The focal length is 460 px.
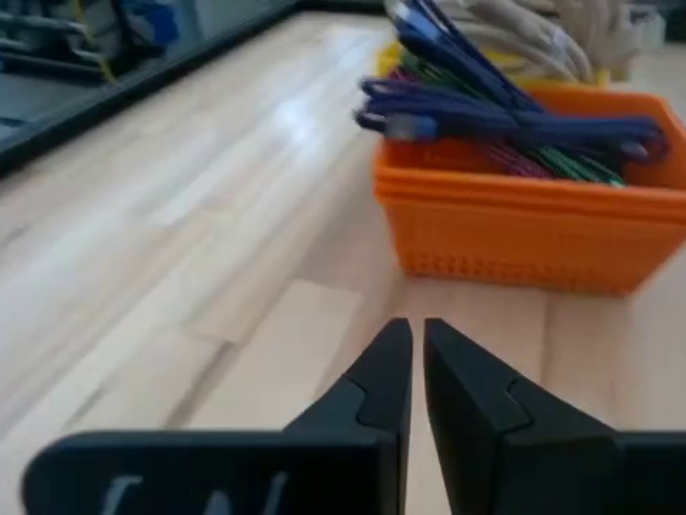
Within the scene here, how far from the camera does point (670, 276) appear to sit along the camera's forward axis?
0.246 meters

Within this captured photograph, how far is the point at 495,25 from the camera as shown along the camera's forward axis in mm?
262

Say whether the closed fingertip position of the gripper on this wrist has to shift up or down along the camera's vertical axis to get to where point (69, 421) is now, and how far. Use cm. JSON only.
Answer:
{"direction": "down", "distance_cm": 4.9}

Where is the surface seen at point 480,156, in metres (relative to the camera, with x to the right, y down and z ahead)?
(0.073, -0.053, 0.240)

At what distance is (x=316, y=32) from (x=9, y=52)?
10.667ft

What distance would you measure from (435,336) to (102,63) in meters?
3.207

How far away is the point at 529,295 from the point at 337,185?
0.155 meters

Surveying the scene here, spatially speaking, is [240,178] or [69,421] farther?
[240,178]

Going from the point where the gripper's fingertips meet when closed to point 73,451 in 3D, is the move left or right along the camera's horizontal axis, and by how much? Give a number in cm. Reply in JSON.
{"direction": "left", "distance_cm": 3.9}

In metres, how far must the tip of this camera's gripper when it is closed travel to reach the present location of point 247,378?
0.126

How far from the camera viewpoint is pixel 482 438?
2.49 inches

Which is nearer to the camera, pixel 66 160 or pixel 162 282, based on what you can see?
pixel 162 282

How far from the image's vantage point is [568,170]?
0.224m

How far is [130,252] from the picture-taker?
0.287 metres

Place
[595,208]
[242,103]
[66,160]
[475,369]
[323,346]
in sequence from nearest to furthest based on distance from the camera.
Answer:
[475,369] → [595,208] → [323,346] → [66,160] → [242,103]

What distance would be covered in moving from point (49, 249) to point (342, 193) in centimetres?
18.5

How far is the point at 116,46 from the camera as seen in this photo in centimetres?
281.4

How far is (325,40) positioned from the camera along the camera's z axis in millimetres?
592

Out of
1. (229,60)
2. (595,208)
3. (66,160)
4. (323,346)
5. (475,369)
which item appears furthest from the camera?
(229,60)

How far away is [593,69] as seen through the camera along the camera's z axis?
28.1 cm

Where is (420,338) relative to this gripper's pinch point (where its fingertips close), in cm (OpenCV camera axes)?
(2.0, 1.9, 11.3)

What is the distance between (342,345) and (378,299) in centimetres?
3.5

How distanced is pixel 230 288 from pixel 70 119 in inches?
10.24

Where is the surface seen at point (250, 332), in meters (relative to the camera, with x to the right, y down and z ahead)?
(-0.045, 0.037, 0.234)

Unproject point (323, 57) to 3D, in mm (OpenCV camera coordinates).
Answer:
(-22, -233, 544)

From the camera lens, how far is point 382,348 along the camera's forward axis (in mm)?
87

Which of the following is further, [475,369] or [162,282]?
[162,282]
